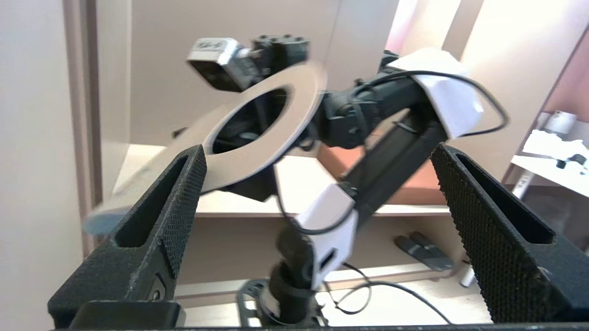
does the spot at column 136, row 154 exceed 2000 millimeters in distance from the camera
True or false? false
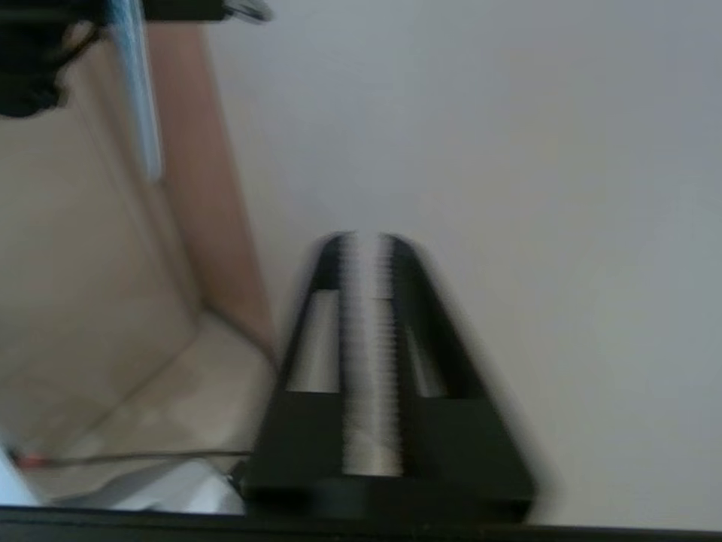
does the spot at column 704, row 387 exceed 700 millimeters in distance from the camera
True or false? false
